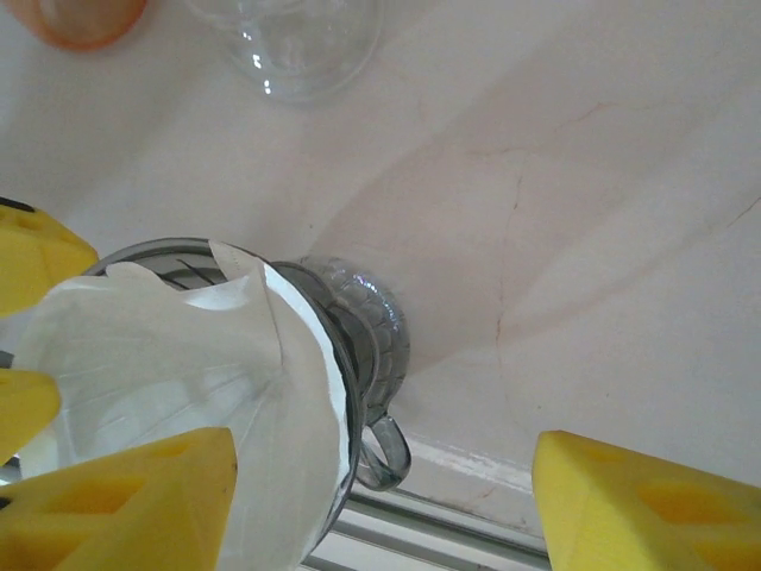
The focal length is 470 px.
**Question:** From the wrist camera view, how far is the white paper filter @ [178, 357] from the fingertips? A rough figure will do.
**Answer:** 8 centimetres.

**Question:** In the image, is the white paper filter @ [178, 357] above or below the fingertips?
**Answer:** Above.

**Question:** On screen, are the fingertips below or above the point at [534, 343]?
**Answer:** Below.

